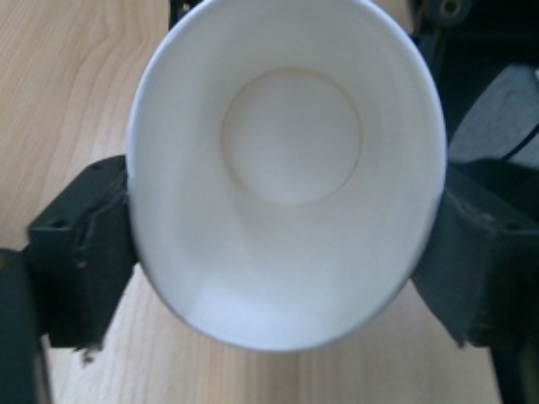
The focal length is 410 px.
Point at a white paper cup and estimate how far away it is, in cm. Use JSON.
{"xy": [287, 137], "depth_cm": 10.5}
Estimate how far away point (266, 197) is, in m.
0.11
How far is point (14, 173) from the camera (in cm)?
23.2
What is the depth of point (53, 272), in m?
0.07
